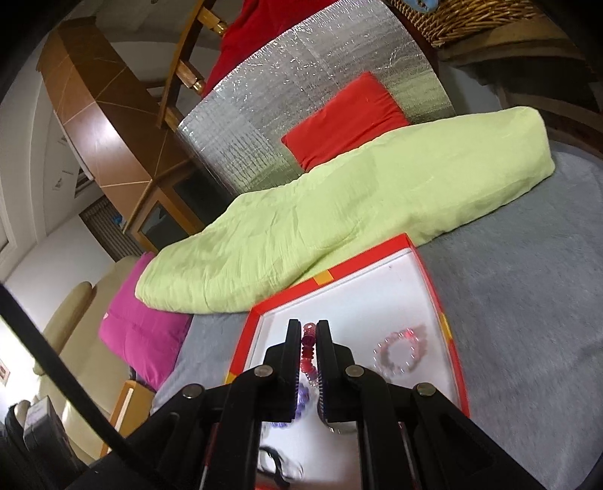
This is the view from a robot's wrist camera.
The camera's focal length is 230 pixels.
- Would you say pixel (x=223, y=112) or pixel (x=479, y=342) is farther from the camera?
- Pixel (x=223, y=112)
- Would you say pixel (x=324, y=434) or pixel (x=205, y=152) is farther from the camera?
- Pixel (x=205, y=152)
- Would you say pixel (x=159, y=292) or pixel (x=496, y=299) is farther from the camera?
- Pixel (x=159, y=292)
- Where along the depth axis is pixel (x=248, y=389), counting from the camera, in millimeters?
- 68 millimetres
